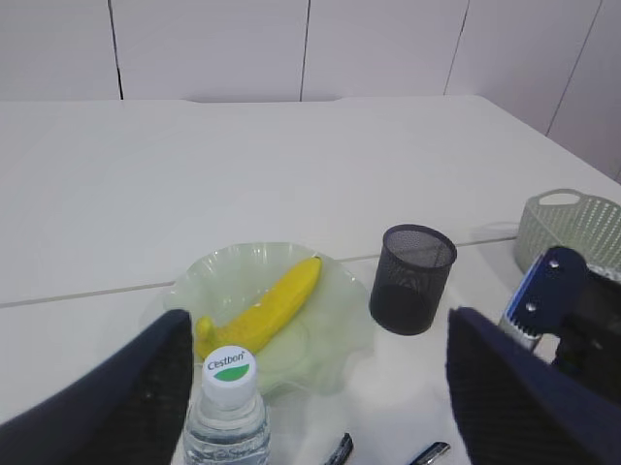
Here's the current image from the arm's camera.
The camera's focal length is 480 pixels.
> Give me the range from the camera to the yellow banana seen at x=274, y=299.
about 52.7 centimeters
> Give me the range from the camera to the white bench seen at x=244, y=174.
about 83.0 centimeters
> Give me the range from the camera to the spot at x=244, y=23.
about 101.5 centimeters
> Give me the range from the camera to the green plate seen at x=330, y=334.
about 53.9 centimeters
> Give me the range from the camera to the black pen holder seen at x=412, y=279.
about 51.3 centimeters
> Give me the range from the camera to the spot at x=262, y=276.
about 58.1 centimeters
